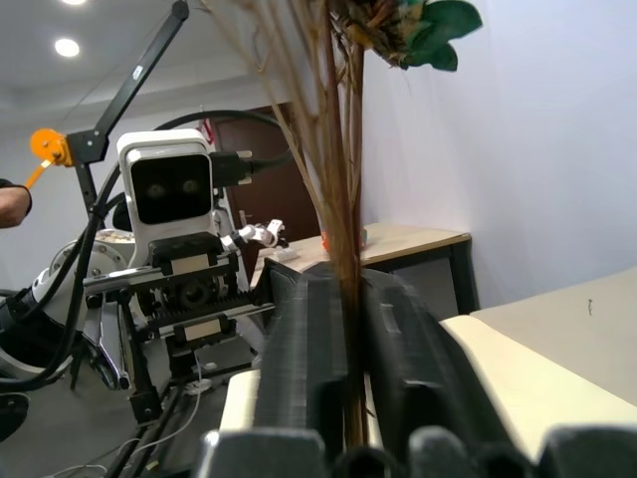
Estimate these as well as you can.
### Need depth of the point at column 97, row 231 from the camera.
Approximately 24.3 cm.

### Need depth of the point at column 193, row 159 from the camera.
Approximately 21.1 cm.

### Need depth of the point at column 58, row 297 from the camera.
Approximately 26.8 cm.

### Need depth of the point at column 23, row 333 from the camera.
Approximately 26.1 cm.

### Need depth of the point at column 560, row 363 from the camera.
Approximately 45.8 cm.

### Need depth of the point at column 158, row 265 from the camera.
Approximately 19.7 cm.

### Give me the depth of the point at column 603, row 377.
The camera is 41.4 cm from the point at column 603, row 377.

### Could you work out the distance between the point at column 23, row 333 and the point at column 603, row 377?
It's about 53.2 cm.

